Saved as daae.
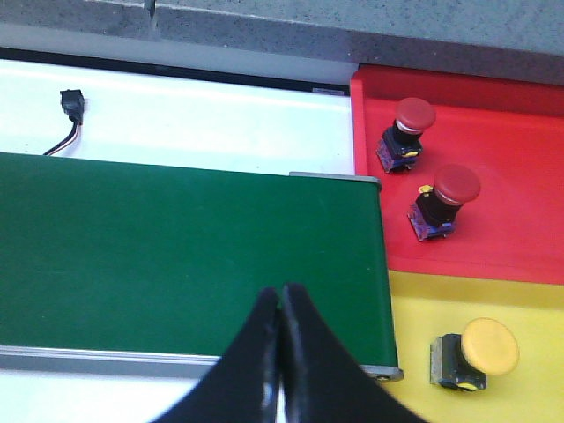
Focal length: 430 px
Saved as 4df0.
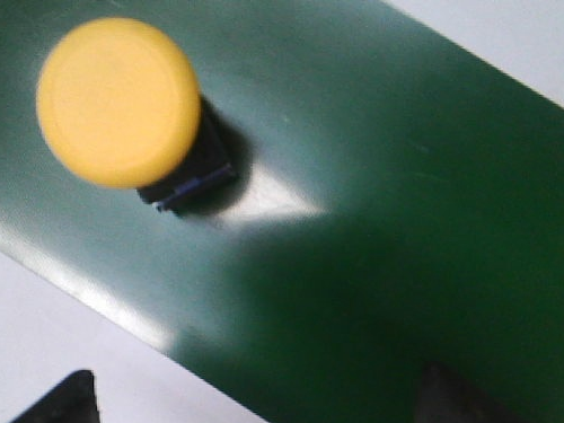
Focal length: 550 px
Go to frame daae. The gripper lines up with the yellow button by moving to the right.
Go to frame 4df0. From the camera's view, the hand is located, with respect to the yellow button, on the right.
